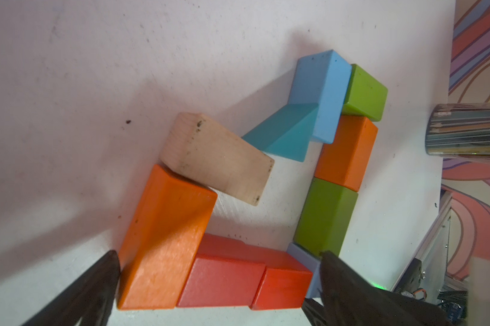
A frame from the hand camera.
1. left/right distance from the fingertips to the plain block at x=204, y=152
6 millimeters to the left
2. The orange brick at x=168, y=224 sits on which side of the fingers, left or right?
left
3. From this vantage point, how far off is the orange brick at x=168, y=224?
94 millimeters
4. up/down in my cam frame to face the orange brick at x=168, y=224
up
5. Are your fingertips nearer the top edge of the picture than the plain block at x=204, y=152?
no
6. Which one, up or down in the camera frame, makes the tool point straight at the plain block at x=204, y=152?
up
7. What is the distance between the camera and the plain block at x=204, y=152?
99 millimeters
